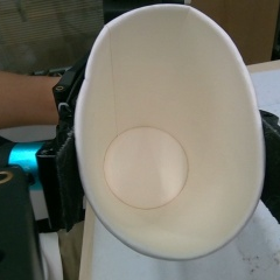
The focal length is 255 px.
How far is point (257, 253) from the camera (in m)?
0.229
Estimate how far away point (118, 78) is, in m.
0.112
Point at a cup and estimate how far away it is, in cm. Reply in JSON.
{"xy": [167, 144], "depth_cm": 15.4}
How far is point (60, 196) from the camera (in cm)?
7.8
